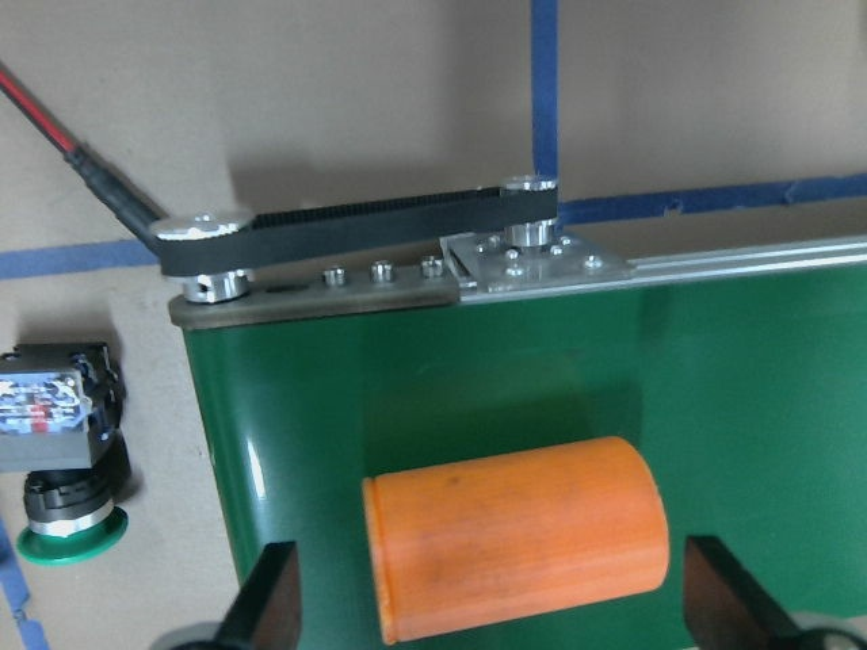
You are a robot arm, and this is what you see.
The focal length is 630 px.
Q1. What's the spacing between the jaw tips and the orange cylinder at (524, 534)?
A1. Roughly 1.4 centimeters.

